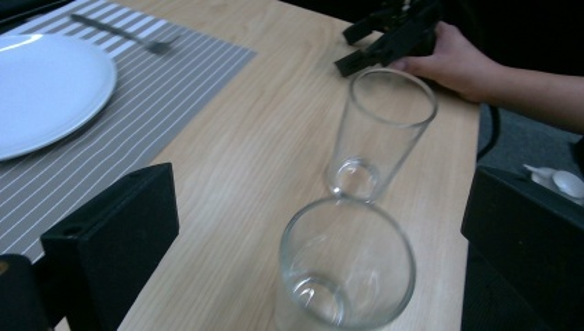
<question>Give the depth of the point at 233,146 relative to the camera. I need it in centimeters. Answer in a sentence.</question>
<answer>The point at 233,146 is at a depth of 31.1 cm.</answer>
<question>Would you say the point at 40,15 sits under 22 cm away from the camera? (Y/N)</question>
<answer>N.</answer>
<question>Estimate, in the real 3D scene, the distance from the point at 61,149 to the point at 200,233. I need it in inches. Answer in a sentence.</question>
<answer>The estimated distance from the point at 200,233 to the point at 61,149 is 6.7 in.</answer>
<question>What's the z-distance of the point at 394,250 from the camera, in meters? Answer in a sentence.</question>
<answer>The distance from the camera to the point at 394,250 is 0.151 m.</answer>
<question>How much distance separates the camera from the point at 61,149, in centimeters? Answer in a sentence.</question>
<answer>The depth of the point at 61,149 is 28.9 cm.</answer>
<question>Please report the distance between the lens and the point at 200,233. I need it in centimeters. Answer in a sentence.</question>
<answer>The camera sees the point at 200,233 at a depth of 25.1 cm.</answer>
